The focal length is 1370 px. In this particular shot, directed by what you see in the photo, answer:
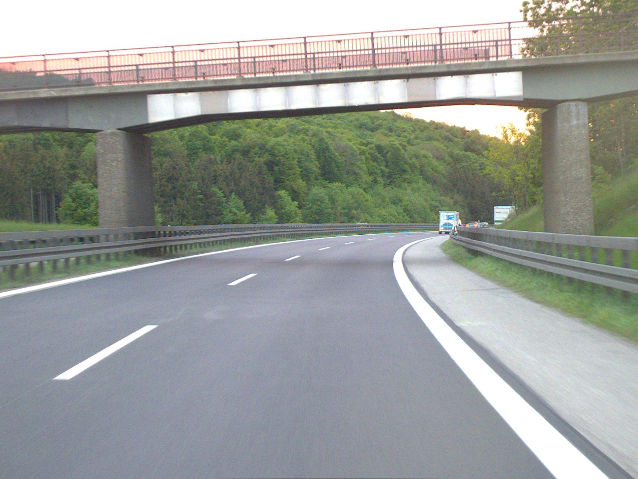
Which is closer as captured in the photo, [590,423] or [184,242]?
[590,423]

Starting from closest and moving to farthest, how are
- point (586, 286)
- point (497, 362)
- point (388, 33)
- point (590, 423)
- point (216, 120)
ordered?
point (590, 423), point (497, 362), point (586, 286), point (388, 33), point (216, 120)

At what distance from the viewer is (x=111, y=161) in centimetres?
4640

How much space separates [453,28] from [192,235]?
1676 cm

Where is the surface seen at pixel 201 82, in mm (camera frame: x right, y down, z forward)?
(-3935, -5215, 45700)

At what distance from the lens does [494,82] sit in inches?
1765

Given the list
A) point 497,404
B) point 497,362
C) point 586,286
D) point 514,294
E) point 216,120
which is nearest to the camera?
point 497,404

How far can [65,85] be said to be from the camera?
46638 mm

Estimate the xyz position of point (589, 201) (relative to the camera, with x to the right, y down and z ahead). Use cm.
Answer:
(875, -121, 4409)

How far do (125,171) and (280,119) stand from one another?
22.8 ft

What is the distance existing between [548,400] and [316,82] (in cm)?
3484

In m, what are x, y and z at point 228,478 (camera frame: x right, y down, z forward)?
(-0.53, 1.39, 8.01)

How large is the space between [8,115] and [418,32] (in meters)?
14.4

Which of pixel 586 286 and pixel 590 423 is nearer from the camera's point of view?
pixel 590 423

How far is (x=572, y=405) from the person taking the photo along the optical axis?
11.3 meters

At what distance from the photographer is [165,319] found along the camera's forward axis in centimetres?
2031

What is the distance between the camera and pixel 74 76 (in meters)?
46.7

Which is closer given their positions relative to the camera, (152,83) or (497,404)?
(497,404)

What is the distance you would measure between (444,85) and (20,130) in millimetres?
16798

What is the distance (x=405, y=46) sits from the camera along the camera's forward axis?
147ft

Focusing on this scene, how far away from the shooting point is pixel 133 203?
4631cm

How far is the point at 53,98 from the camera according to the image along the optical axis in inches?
1841

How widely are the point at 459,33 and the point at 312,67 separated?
16.4 ft
